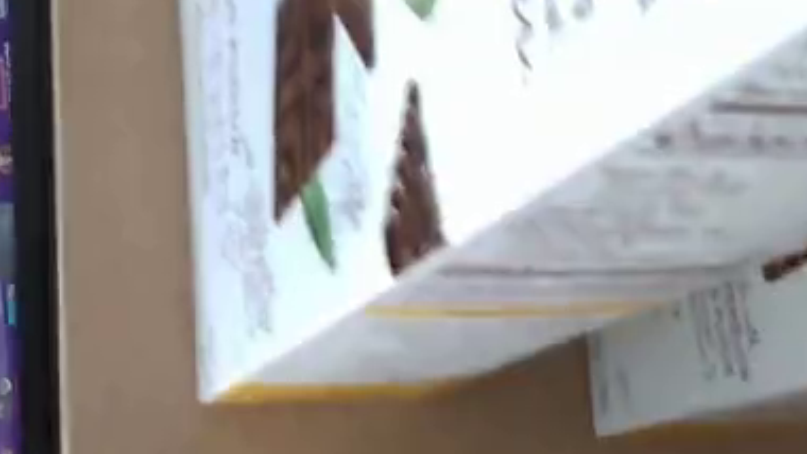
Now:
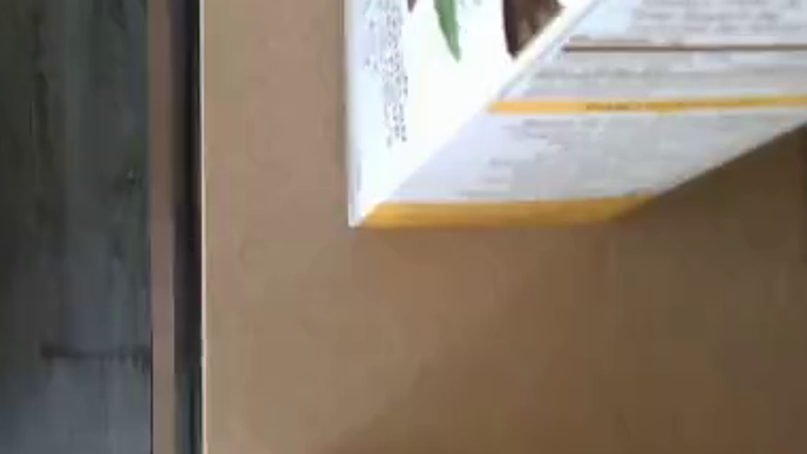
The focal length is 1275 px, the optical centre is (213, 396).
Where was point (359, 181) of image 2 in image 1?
[212, 358]
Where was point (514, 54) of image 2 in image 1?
[396, 272]
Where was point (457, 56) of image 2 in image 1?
[333, 268]
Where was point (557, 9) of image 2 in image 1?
[440, 242]
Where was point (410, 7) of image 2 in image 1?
[277, 221]
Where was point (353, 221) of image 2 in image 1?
[205, 395]
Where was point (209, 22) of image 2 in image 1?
[67, 217]
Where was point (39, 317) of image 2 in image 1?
out of view
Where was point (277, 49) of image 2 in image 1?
[130, 243]
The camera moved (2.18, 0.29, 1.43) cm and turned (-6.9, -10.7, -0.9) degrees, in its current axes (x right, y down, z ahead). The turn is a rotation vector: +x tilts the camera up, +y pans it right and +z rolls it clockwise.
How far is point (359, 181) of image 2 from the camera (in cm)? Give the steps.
Match in image 1: (212, 358)
Lens distortion: small
Without the rotation = (212, 358) rotated by (6.9, 10.7, 0.9) degrees = (456, 202)
Parallax in x = 456 − 359 = 97 px
Pixels from centre = 456 − 213 = 243 px
Depth = (focal length × move right − pixels from centre × move ahead) / parallax = (1275 × 2.18 − 243 × 1.43) / 97 = (2779.5 − 347.49) / 97 = 2432.01 / 97 = 25.1 cm
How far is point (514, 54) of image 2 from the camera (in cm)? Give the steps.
Match in image 1: (396, 272)
Lens distortion: small
Without the rotation = (396, 272) rotated by (6.9, 10.7, 0.9) degrees = (659, 109)
Parallax in x = 659 − 514 = 145 px
Pixels from centre = 659 − 213 = 446 px
Depth = (focal length × move right − pixels from centre × move ahead) / parallax = (1275 × 2.18 − 446 × 1.43) / 145 = (2779.5 − 637.78) / 145 = 2141.72 / 145 = 14.8 cm
